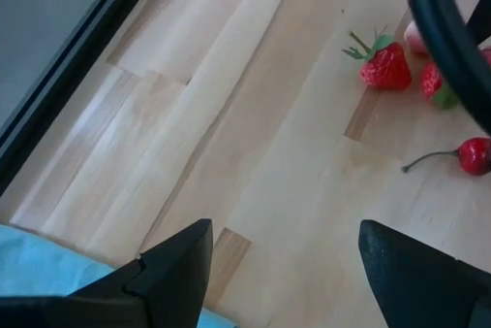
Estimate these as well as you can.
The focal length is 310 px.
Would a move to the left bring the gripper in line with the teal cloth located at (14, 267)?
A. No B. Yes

B. Yes

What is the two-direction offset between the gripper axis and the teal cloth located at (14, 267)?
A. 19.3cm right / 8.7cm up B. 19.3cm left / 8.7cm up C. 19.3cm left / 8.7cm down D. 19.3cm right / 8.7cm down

C. 19.3cm left / 8.7cm down

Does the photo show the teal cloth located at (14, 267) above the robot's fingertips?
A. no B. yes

A. no

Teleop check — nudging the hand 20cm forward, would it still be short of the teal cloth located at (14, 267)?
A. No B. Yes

A. No

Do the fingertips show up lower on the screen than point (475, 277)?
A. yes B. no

B. no

